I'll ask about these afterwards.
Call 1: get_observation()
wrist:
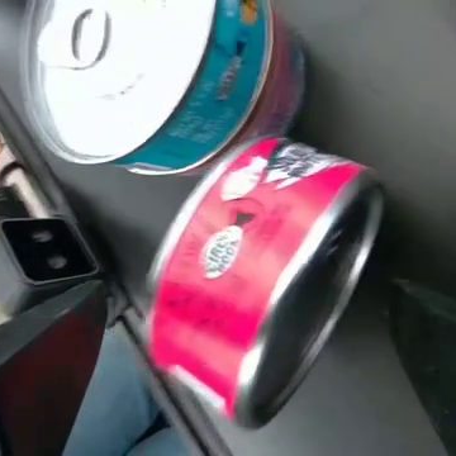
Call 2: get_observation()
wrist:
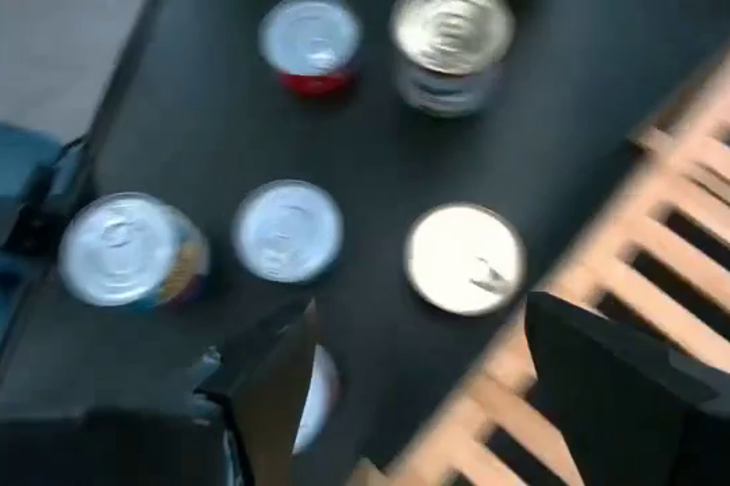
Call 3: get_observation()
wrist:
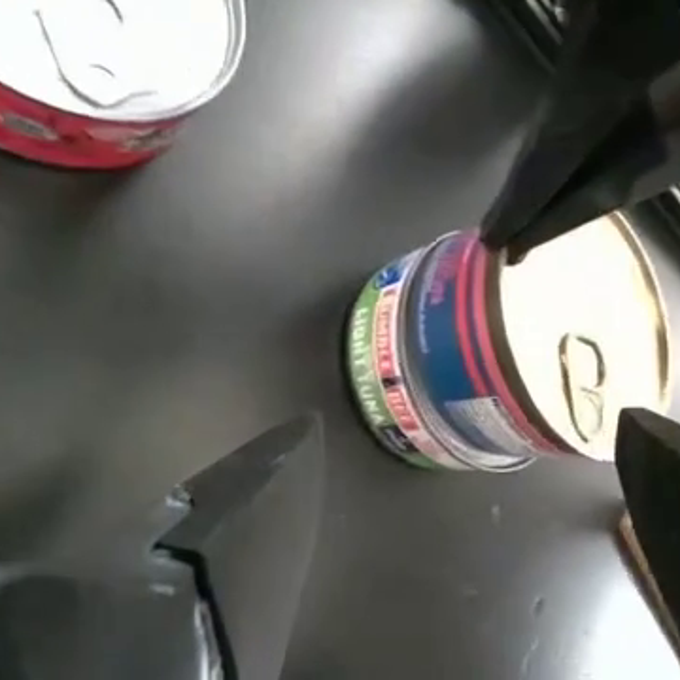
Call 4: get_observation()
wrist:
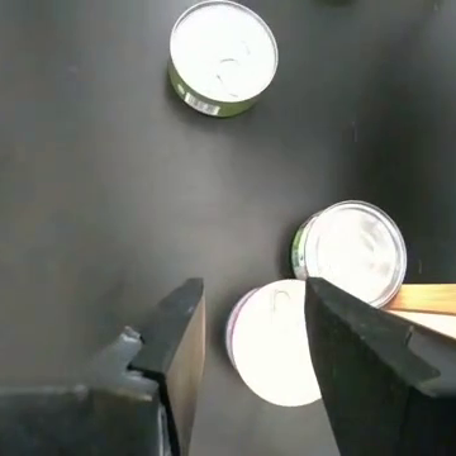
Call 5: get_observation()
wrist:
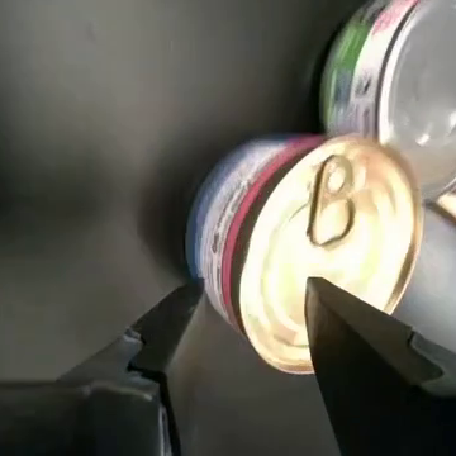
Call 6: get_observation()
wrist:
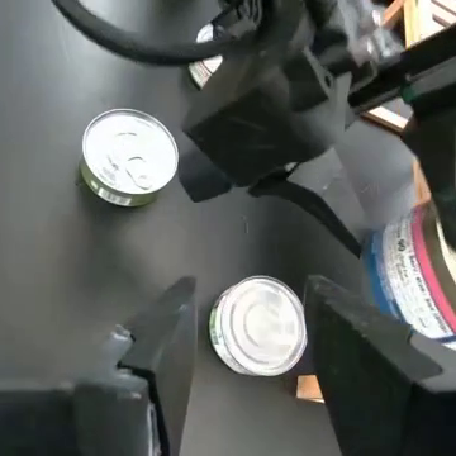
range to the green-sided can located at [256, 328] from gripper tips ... 254 mm
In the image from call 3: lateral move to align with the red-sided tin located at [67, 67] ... Left: 89 mm
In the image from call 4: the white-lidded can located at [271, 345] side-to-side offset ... Right: 28 mm
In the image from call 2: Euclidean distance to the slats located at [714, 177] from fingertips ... 195 mm
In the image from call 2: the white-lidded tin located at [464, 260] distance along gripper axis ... 217 mm
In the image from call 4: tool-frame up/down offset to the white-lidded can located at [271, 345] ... Down: 118 mm
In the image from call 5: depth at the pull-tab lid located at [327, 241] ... 135 mm
